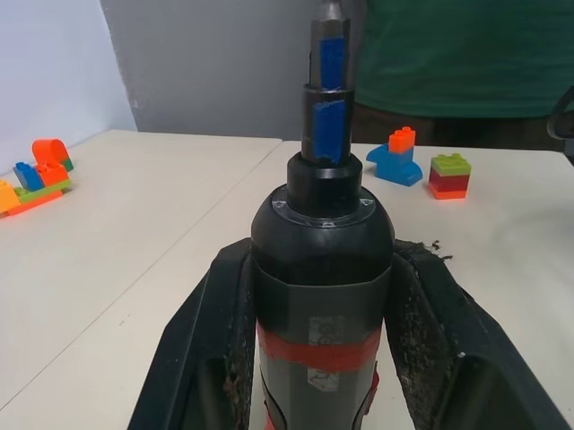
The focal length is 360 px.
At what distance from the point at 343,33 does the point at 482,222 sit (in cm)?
32.4

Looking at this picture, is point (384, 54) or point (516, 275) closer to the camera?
point (516, 275)

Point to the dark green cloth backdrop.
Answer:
[466,54]

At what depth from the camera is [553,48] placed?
49.0cm

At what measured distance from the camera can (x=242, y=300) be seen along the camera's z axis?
0.228 feet

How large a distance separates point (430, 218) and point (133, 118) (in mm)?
692

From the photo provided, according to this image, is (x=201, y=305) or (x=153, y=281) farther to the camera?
(x=153, y=281)

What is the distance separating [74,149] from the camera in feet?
2.08

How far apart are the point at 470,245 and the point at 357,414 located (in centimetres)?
25.1

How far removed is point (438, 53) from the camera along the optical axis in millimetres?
527

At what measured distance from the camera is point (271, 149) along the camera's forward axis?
1.817 ft

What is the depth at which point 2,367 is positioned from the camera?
0.23m

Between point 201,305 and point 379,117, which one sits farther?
point 379,117

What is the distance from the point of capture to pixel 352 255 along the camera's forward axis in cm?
7.2

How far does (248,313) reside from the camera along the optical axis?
73 mm

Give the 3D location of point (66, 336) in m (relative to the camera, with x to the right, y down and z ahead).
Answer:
(-0.157, 0.085, 0.249)

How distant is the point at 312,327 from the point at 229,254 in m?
0.03

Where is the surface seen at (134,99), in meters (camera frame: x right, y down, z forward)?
(-0.332, -0.255, 0.764)
